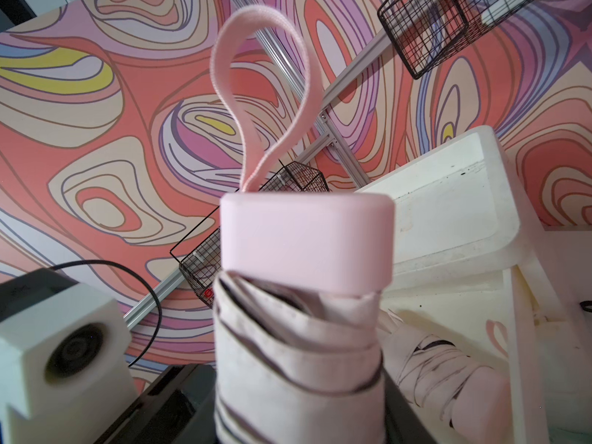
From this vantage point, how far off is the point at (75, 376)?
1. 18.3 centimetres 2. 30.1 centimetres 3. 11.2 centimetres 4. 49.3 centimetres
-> 3.
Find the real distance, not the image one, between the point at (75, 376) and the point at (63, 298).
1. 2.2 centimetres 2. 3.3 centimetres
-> 2.
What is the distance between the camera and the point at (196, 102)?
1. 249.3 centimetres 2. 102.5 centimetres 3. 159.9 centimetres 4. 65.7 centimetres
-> 4.
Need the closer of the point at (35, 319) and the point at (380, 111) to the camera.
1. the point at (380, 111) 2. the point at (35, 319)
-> 2.
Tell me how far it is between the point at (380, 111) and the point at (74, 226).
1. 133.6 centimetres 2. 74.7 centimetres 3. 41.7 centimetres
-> 2.
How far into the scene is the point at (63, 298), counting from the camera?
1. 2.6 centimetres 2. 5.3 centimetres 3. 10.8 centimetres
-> 3.
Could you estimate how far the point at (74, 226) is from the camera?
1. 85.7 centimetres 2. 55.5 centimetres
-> 2.
